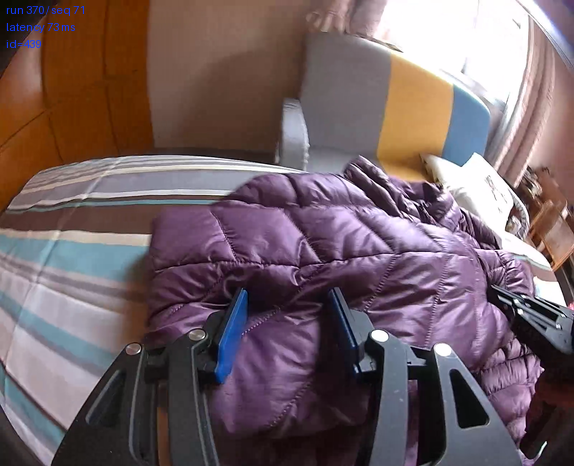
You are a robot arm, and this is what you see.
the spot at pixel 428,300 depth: 11.4 cm
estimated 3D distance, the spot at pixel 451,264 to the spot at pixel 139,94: 154.7 cm
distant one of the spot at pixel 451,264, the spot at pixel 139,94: the spot at pixel 139,94
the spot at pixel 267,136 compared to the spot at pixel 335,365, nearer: the spot at pixel 335,365
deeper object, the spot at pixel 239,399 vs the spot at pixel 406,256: the spot at pixel 406,256
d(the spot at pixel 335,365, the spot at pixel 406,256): 8.7 cm
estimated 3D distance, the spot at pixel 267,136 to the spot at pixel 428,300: 130.7 cm
